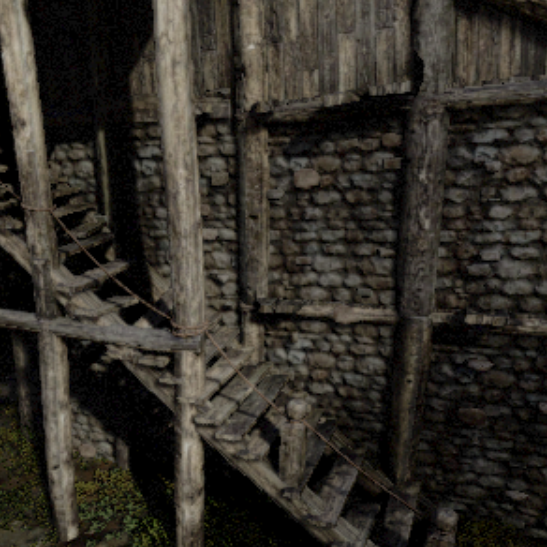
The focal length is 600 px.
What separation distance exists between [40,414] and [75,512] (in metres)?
3.07

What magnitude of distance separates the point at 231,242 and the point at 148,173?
180 centimetres

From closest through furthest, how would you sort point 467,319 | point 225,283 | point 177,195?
point 177,195 < point 467,319 < point 225,283

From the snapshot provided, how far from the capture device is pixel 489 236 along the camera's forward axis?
8.82m

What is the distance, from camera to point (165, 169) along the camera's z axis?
24.8ft

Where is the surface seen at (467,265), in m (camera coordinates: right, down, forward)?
(2.52, -0.03, 8.95)

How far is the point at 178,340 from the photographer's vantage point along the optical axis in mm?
7944

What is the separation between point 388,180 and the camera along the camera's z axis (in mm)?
9081

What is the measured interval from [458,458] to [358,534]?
90.0 inches

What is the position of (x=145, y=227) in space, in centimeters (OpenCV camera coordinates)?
(-221, -77, 1024)

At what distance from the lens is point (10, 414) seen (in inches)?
529

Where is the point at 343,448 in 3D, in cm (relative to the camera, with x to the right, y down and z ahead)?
(110, 285, 978)

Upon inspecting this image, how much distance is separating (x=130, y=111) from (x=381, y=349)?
5.43 meters

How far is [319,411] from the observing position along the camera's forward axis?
988cm

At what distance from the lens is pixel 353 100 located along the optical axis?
8531 millimetres

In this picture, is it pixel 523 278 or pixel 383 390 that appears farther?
pixel 383 390

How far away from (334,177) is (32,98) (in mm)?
4351

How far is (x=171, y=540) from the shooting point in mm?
9081

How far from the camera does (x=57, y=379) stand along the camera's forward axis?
8.71 metres

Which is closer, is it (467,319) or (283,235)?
(467,319)

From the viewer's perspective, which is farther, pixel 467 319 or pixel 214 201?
pixel 214 201

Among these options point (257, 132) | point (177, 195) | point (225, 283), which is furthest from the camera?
point (225, 283)

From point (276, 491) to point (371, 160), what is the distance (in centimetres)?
476
